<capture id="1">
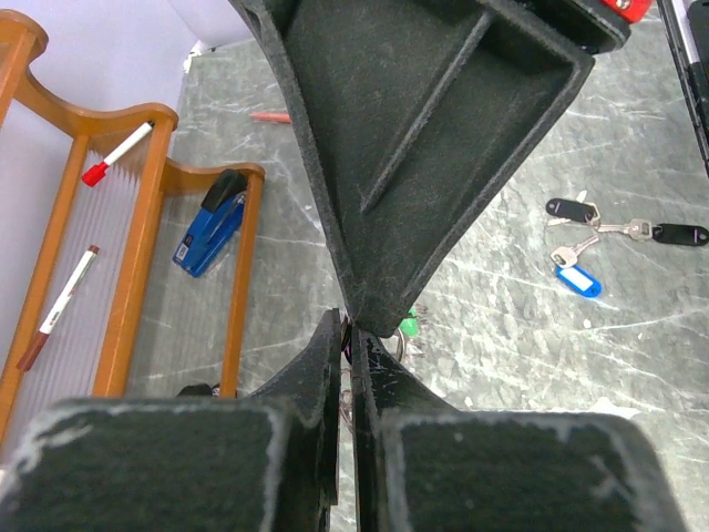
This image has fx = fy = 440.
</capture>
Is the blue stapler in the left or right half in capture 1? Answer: Left
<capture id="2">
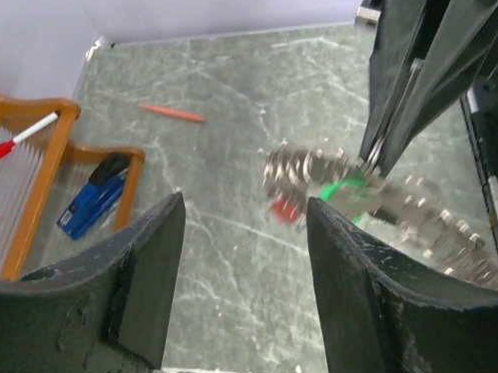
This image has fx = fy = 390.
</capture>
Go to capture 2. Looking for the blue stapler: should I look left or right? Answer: Left
